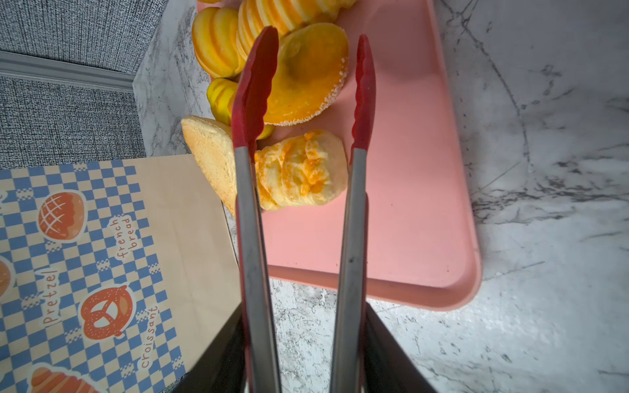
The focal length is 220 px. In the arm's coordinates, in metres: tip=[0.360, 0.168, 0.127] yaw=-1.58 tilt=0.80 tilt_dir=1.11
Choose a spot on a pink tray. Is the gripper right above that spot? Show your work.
Pink tray: at (422, 249)
Going straight down, the gripper lands at: (302, 314)
Offset right in the image ≈ 0.019 m
Offset up in the image ≈ -0.003 m
Image right, in the arm's axes = (cos(yaw), sin(yaw)) = (cos(-1.58), sin(-1.58)) = (-0.009, -1.000)
Image up, in the arm's axes = (-sin(yaw), cos(yaw)) = (1.000, -0.009)
Move = offset right × image right + offset up × image up = 0.019 × (-0.009, -1.000) + (-0.003) × (1.000, -0.009) = (-0.003, -0.019) m
Target = tip + move = (0.360, 0.168) + (-0.003, -0.019) = (0.357, 0.149) m
Distance to move = √((-0.003)² + (-0.019)²) = 0.019 m
Lined up (within 0.02 m)? 0.019 < 0.02, so yes
